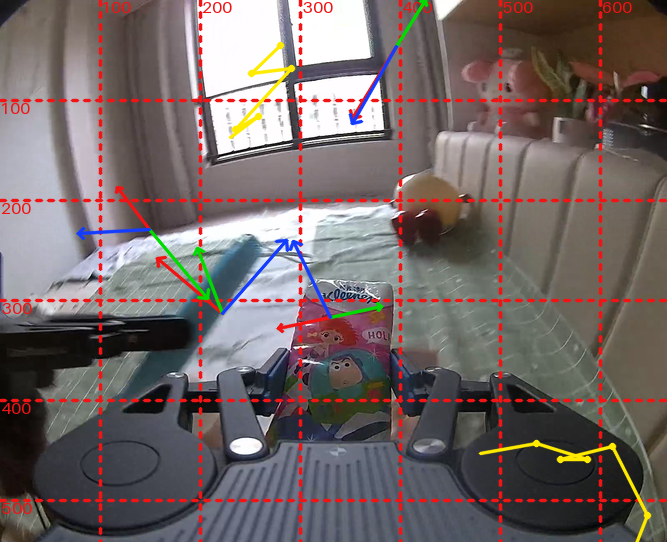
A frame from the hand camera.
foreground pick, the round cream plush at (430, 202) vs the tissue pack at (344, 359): the tissue pack
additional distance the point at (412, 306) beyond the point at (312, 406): 52.0 centimeters
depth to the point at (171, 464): 4.6 centimeters
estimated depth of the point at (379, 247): 92.5 centimeters
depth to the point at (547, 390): 36.5 centimeters
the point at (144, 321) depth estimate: 14.6 centimeters
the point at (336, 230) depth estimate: 110.5 centimeters
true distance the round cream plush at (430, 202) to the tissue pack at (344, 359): 83.9 centimeters
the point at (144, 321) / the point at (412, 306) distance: 54.6 centimeters
